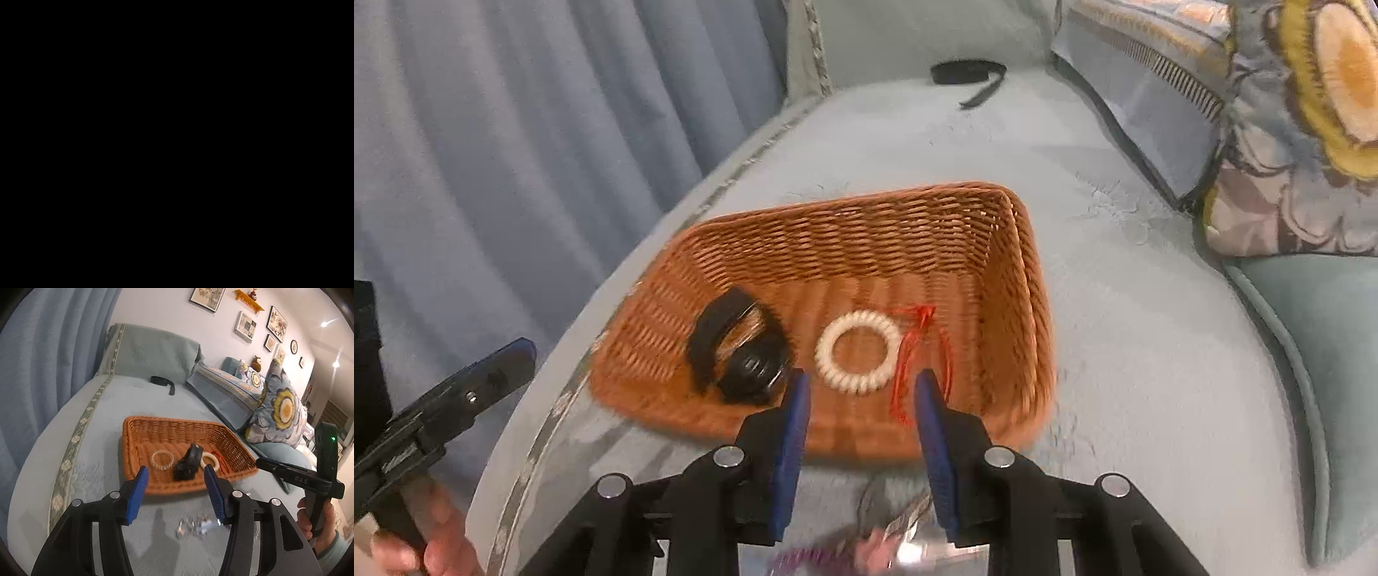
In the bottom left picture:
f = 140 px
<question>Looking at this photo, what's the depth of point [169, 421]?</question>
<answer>33.1 cm</answer>
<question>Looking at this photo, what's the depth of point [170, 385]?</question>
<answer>98.8 cm</answer>
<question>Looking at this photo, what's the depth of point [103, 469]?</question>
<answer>23.3 cm</answer>
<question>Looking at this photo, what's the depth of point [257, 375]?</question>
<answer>120.8 cm</answer>
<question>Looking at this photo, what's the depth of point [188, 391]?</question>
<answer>96.9 cm</answer>
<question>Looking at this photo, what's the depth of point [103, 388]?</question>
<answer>59.6 cm</answer>
